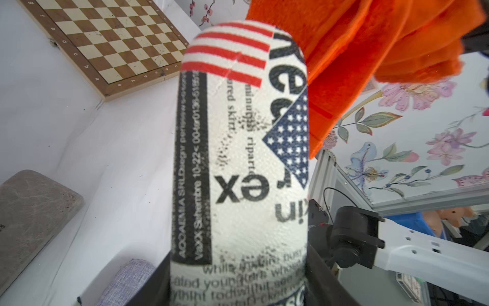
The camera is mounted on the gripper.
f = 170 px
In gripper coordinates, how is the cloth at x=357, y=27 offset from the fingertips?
Right 6.9 cm, then up 10.3 cm, then forward 6.1 cm.
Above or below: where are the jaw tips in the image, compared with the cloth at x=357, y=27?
Below.
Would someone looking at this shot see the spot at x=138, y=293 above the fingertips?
No.
